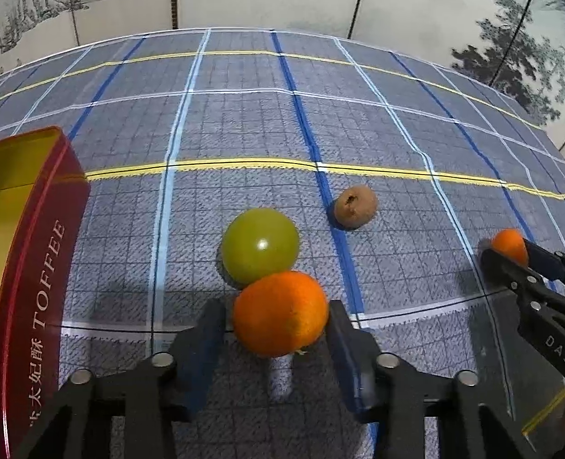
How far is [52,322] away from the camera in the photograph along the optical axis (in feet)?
0.332

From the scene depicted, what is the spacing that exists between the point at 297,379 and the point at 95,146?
0.220 metres

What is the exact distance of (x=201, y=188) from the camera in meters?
0.172

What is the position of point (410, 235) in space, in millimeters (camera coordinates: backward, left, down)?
(-174, -86, 4)

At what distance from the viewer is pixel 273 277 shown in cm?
10.7

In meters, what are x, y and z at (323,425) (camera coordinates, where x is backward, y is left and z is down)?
(-0.105, -0.020, 0.090)

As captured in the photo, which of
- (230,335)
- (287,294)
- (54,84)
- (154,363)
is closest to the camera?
(154,363)

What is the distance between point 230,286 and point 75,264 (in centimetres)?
9.4

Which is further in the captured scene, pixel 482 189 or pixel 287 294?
pixel 482 189

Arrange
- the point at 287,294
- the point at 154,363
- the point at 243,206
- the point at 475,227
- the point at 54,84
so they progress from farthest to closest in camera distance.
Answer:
the point at 54,84 → the point at 475,227 → the point at 243,206 → the point at 287,294 → the point at 154,363

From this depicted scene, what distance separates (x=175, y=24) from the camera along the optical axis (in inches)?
23.04

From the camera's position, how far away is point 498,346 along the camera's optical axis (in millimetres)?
135

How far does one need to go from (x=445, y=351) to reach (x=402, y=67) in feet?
1.366

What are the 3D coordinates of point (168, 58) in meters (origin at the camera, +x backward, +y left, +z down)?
(-0.283, 0.140, -0.214)

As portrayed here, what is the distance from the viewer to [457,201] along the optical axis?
20.3 centimetres

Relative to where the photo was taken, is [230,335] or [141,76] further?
[141,76]

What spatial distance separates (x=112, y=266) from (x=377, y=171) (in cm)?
19.2

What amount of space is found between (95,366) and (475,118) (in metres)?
0.485

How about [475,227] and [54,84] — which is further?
[54,84]

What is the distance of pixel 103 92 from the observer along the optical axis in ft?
0.758

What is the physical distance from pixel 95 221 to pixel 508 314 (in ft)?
0.949

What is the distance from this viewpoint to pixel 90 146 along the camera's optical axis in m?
0.183

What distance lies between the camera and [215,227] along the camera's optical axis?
0.158 meters
